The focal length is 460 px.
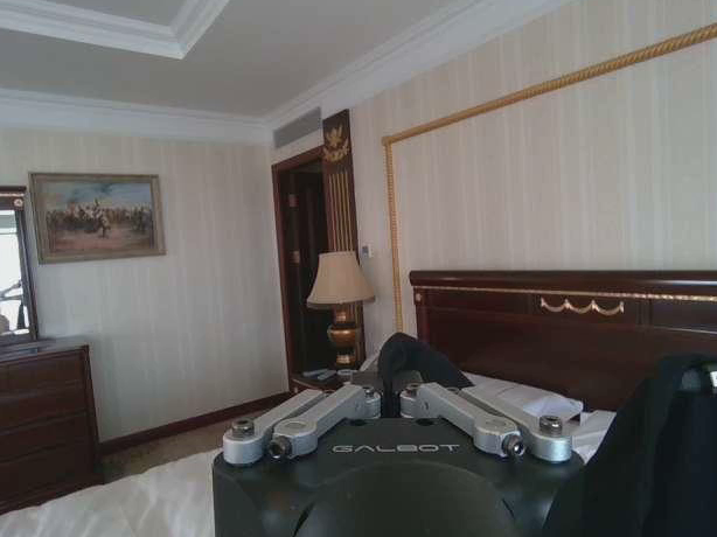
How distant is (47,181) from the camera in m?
3.003

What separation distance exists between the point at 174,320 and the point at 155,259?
48.1cm

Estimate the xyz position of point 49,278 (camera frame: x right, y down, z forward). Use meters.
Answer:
(-2.046, 0.066, 3.023)

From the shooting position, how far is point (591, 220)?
183.1 centimetres

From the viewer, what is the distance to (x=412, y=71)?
2532mm

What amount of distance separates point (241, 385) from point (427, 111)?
2.631m

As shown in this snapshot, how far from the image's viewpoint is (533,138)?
78.84 inches

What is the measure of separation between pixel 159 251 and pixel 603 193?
2942 millimetres

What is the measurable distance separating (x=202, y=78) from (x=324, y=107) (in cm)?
81.5

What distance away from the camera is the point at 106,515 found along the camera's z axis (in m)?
1.319

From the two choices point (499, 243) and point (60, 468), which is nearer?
point (499, 243)

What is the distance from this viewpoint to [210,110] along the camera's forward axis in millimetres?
3562

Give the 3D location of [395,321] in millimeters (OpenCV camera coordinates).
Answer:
(224, 324, 2806)

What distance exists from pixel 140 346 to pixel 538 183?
9.496 feet

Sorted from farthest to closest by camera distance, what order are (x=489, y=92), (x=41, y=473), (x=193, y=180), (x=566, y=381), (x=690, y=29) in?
(x=193, y=180)
(x=41, y=473)
(x=489, y=92)
(x=566, y=381)
(x=690, y=29)

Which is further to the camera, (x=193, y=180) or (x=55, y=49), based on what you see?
(x=193, y=180)

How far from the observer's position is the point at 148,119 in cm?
338.8

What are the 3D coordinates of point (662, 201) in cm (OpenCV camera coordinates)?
(107.7, -23.8, 162.4)

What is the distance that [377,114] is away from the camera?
9.193 ft

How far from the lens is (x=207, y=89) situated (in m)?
3.136

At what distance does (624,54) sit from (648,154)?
0.385m

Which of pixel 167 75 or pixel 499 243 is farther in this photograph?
pixel 167 75

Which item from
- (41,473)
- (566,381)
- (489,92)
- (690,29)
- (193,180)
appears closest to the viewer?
(690,29)
